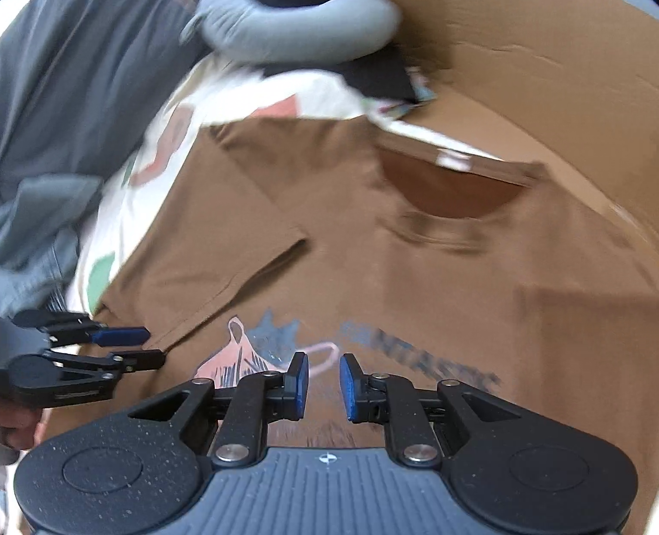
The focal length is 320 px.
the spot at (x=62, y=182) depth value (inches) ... 13.1
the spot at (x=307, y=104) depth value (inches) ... 12.5
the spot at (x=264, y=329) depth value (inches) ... 8.6
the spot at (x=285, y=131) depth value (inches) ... 11.8
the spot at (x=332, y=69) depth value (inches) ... 13.8
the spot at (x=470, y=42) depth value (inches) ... 12.1
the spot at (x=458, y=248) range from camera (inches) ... 8.3
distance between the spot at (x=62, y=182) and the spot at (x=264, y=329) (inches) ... 15.9
